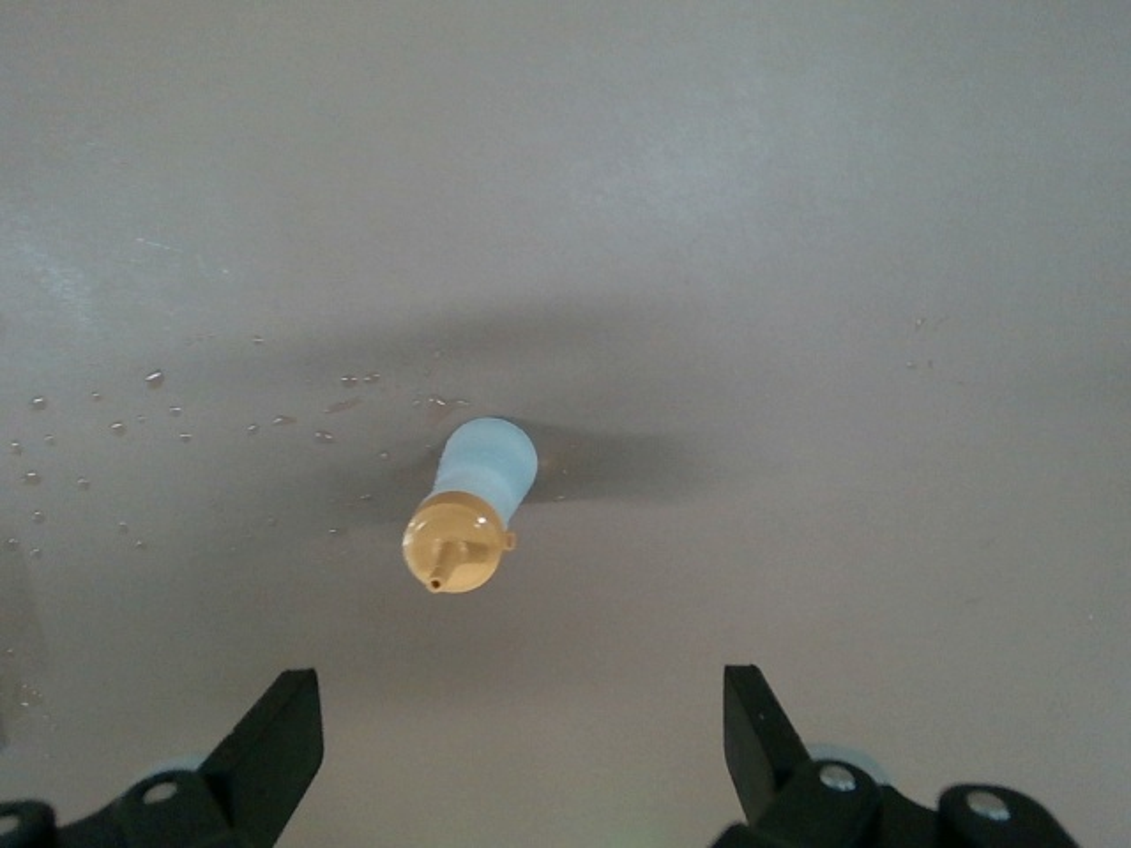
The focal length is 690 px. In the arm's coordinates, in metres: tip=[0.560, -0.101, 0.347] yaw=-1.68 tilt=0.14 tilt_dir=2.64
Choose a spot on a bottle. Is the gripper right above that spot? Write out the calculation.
Bottle: pixel (456, 537)
Spot straight below the gripper: (575, 389)
Offset right in the picture ≈ -0.058 m
Offset up in the picture ≈ -0.048 m
Picture right, in the arm's axes = (cos(yaw), sin(yaw)) = (cos(-1.68), sin(-1.68)) = (-0.109, -0.994)
Picture up, in the arm's axes = (-sin(yaw), cos(yaw)) = (0.994, -0.109)
Move = offset right * picture right + offset up * picture up = -0.058 * (-0.109, -0.994) + (-0.048) * (0.994, -0.109) = (-0.041, 0.063) m
Goal = tip + move = (0.560, -0.101) + (-0.041, 0.063) = (0.519, -0.038) m
Length of the move = sqrt((-0.041)^2 + 0.063^2) = 0.075 m
Lined up (within 0.02 m)? 0.075 >= 0.02, so no
